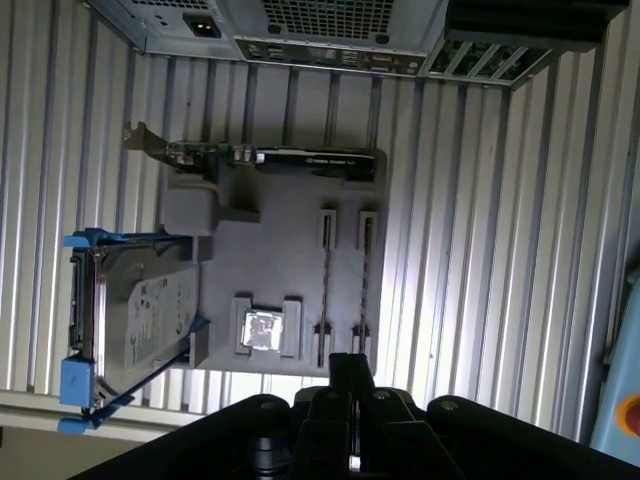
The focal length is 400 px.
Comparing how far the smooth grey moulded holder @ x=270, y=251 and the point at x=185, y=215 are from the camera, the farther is the smooth grey moulded holder @ x=270, y=251.
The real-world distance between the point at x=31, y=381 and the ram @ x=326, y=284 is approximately 12.4 inches.
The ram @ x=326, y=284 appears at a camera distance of 14.4 inches.
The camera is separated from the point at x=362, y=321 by 14.4 inches.
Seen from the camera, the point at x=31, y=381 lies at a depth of 15.5 inches.
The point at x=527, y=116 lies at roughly 14.2 inches from the camera.
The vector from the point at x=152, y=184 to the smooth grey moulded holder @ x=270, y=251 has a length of 5.2 inches.
